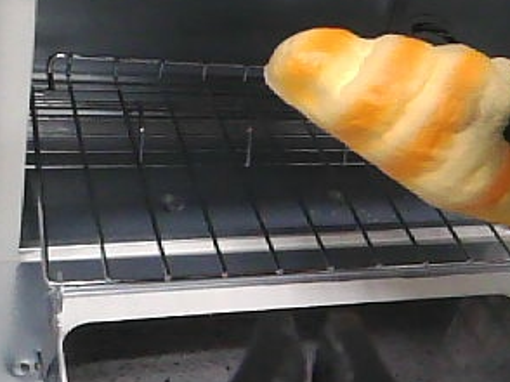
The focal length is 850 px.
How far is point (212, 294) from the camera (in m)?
0.379
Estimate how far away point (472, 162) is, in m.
0.308
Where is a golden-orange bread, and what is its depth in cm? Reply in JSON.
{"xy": [422, 108], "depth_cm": 30.5}
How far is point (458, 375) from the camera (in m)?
0.422
